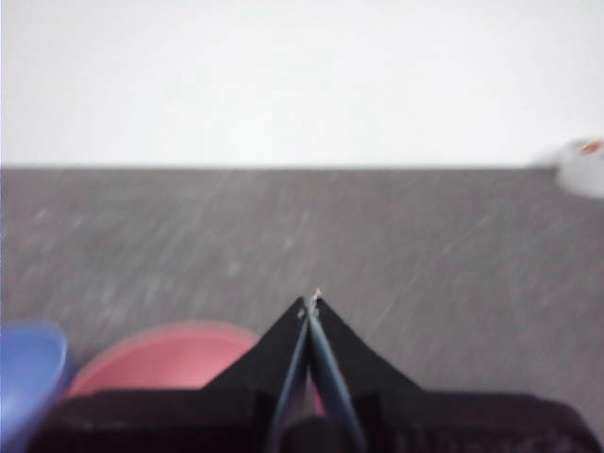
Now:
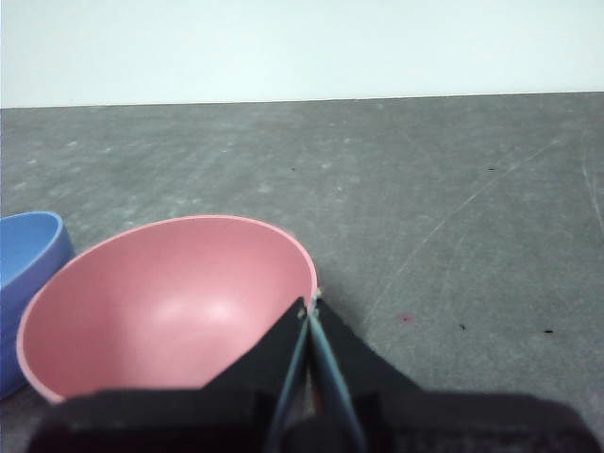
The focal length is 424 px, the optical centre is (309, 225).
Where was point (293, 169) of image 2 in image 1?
[259, 247]
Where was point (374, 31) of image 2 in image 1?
[327, 111]
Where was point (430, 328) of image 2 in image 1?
hidden
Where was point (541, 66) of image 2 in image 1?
[470, 145]
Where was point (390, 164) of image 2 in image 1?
[345, 243]
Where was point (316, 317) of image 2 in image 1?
on the gripper
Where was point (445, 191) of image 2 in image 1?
[393, 272]
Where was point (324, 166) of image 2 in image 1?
[286, 244]
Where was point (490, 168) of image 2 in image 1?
[429, 249]
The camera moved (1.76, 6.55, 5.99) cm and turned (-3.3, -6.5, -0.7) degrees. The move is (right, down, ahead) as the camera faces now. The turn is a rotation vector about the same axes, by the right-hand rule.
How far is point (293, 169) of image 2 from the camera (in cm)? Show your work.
Match in image 1: (259, 247)
Lens distortion: small
With the camera's turn undone = (259, 247) rotated by (3.3, 6.5, 0.7) degrees = (307, 222)
Parallax in y = 222 - 169 = 53 px
Pixels from centre = 222 - 225 = -3 px
Depth = (focal length * move down - pixels from centre * move ahead) / parallax = (424 * 6.55 - (-3) * 5.99) / 53 = (2777.2 - (-17.97)) / 53 = 2795.17 / 53 = 52.7 cm
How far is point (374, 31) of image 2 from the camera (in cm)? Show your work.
Match in image 1: (327, 111)
Lens distortion: small
With the camera's turn undone = (327, 111) rotated by (3.3, 6.5, 0.7) degrees = (378, 83)
Parallax in y = 83 - 31 = 52 px
Pixels from centre = 83 - 225 = -142 px
Depth = (focal length * move down - pixels from centre * move ahead) / parallax = (424 * 6.55 - (-142) * 5.99) / 52 = (2777.2 - (-850.58)) / 52 = 3627.78 / 52 = 69.8 cm
